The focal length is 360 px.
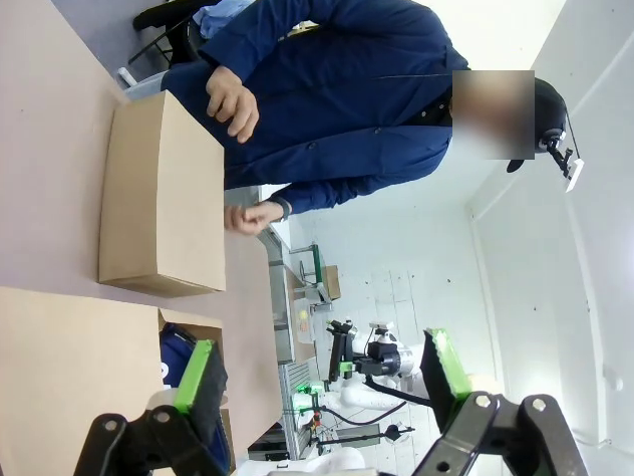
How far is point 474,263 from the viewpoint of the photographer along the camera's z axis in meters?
3.721

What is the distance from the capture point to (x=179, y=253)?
1.316ft

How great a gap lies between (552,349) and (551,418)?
3.050m

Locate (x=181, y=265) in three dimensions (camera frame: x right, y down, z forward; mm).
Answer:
(-158, 32, 404)

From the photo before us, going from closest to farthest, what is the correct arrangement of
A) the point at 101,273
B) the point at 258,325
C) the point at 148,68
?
the point at 101,273 → the point at 258,325 → the point at 148,68

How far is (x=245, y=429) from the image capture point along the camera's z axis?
74.3 cm

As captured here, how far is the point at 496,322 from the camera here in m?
3.348

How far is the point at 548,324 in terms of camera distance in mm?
2461

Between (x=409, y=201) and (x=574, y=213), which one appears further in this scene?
(x=409, y=201)

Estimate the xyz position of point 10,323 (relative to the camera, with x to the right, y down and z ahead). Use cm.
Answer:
(-21.8, 6.0, 18.7)

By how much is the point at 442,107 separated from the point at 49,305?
28.53 inches

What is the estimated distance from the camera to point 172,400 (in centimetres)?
9.4

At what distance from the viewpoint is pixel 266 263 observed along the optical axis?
122.2cm

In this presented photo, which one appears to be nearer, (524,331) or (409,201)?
(524,331)

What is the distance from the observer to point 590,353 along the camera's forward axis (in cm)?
190.6

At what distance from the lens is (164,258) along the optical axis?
0.368 m

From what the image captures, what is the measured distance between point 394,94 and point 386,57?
0.076m

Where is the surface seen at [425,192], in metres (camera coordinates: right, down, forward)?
(1.099, -0.463, 3.553)

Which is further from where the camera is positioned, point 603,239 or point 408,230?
point 408,230

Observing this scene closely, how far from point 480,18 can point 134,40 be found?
2088 mm

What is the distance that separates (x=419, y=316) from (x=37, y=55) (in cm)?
377.2

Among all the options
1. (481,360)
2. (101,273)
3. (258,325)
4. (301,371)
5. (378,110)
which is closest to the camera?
(101,273)

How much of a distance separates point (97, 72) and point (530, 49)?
276.4 cm
